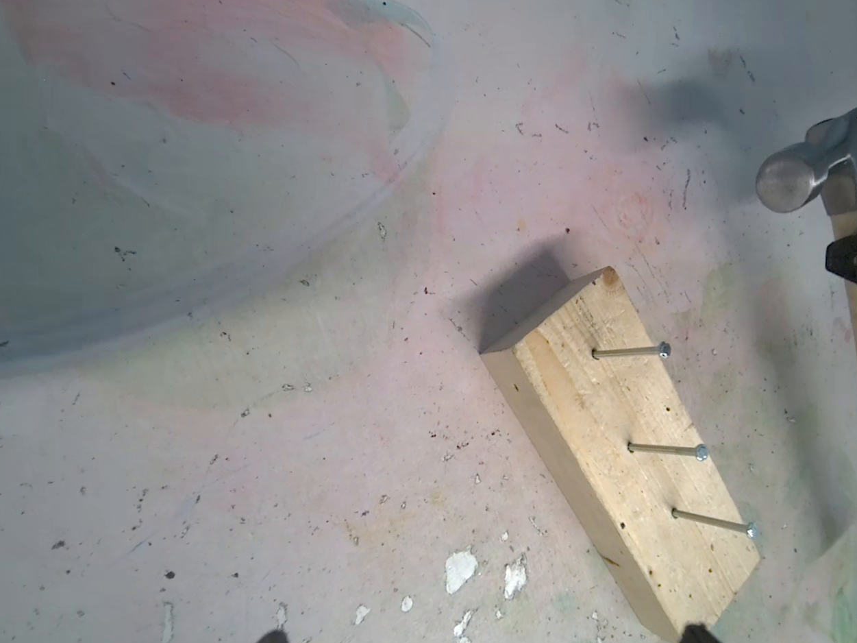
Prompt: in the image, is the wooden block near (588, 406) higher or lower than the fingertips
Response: higher

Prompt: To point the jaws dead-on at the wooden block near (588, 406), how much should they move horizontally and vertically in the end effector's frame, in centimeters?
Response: right: 5.4 cm, down: 3.5 cm

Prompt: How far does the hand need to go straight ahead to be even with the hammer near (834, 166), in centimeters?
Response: approx. 19.0 cm

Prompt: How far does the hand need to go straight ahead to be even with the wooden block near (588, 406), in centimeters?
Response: approx. 14.6 cm

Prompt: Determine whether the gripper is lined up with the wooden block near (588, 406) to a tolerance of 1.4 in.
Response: no

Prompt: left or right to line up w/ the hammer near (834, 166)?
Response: right

